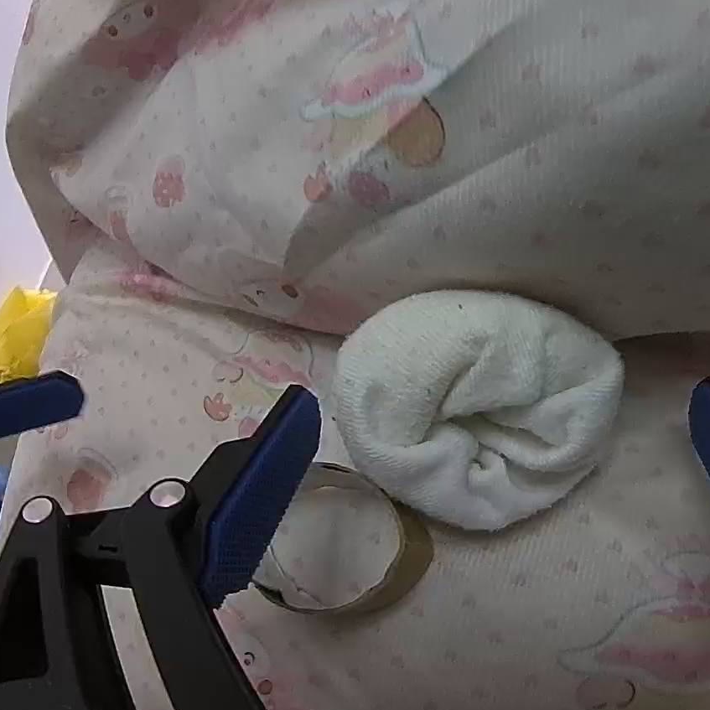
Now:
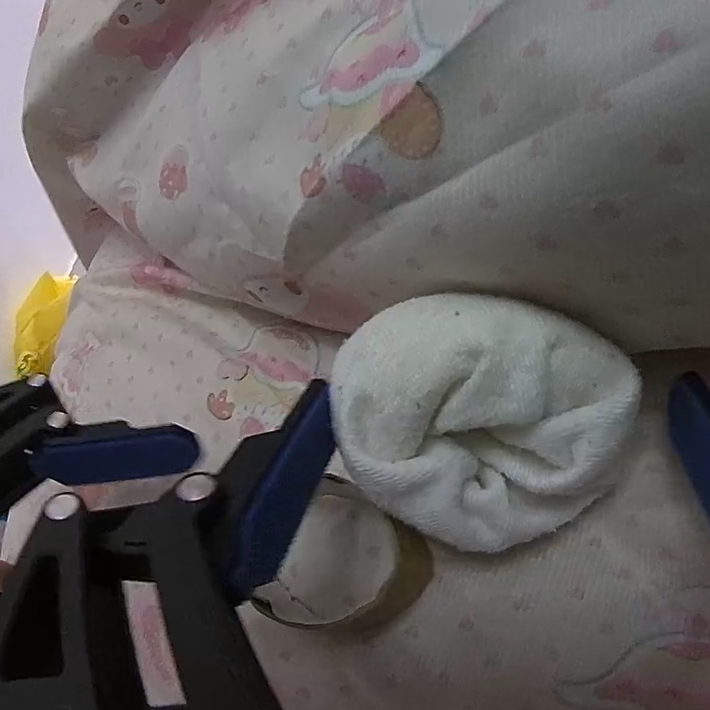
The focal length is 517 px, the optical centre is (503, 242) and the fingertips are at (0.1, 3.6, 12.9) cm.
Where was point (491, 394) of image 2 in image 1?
[497, 378]
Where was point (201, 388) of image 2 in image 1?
[196, 391]
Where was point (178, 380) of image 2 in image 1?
[173, 384]
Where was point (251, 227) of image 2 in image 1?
[252, 232]
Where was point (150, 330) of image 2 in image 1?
[142, 337]
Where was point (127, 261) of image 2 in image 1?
[114, 270]
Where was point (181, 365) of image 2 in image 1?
[175, 370]
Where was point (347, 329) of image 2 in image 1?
[342, 330]
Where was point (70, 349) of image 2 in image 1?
[58, 358]
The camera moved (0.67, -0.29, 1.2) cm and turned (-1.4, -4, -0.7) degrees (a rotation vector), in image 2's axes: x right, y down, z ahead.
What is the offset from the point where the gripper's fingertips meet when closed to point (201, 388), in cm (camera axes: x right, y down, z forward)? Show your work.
In image 1: (196, 391)
Lens distortion: noticeable, but triangulation still works here
Corrected for the turn = (196, 391) rotated by (1.4, 4, 0.7) degrees = (243, 369)
Disparity in x = 243 - 201 = 42 px
Pixels from centre = 243 - 503 = -260 px
Depth = (focal length * move right - pixels from centre * move ahead) / disparity = (517 * 0.67 - (-260) * 1.2) / 42 = (346.39 - (-312)) / 42 = 658.39 / 42 = 15.7 cm
Right of the camera: about -10.8 cm
Down from the camera: about 5.2 cm
From the fingertips = (right, down, depth) - fingertips = (-10.8, 5.2, 15.7) - (0.1, 3.6, 12.9) = (-10.9, 1.6, 2.8) cm
Between the fingers? no
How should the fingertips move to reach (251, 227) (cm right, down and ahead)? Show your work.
In image 1: (252, 232)
Lens distortion: noticeable, but triangulation still works here
Corrected for the turn = (252, 232) rotated by (1.4, 4, 0.7) degrees = (295, 217)
Disparity in x = 295 - 251 = 44 px
Pixels from centre = 295 - 503 = -208 px
Depth = (focal length * move right - pixels from centre * move ahead) / disparity = (517 * 0.67 - (-208) * 1.2) / 44 = (346.39 - (-249.6)) / 44 = 595.99 / 44 = 13.5 cm
Right of the camera: about -7.2 cm
Down from the camera: about -0.4 cm
From the fingertips = (right, down, depth) - fingertips = (-7.2, -0.4, 13.5) - (0.1, 3.6, 12.9) = (-7.3, -4.0, 0.6) cm
Between the fingers? no
